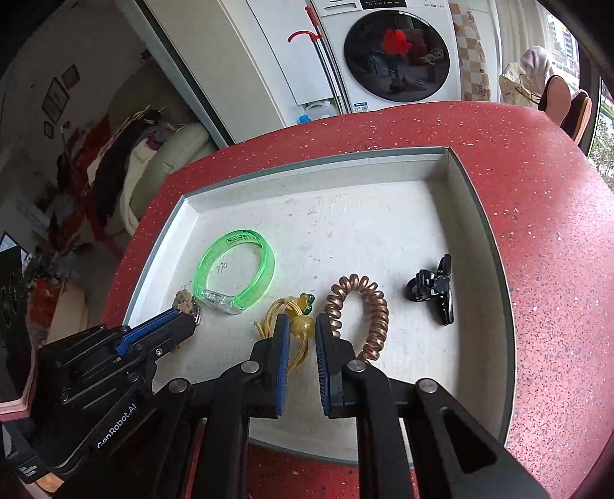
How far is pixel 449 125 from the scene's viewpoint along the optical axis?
21.7 centimetres

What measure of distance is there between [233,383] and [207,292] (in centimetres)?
12.4

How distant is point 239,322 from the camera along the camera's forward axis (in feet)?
0.565

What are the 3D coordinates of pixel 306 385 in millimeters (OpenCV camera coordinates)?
(4, 76, 132)

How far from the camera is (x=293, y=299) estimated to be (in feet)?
0.502

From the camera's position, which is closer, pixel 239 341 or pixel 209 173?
pixel 239 341

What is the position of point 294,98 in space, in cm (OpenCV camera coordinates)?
(-3.0, -85.8, 102.4)

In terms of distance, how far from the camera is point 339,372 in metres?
0.075

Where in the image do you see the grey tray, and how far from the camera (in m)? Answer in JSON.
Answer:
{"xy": [441, 214], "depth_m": 0.160}

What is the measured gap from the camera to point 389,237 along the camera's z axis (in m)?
0.167

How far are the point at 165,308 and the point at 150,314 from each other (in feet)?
0.062

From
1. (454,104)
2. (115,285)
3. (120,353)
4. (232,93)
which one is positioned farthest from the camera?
(232,93)

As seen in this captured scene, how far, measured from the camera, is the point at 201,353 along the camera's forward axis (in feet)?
0.552

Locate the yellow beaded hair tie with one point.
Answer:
[301,326]

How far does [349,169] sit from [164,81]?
4.709ft

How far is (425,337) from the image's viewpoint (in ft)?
0.399

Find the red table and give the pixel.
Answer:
[537,191]

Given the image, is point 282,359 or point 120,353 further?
point 120,353

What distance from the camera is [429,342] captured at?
0.119m

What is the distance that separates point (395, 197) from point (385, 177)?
0.074 ft
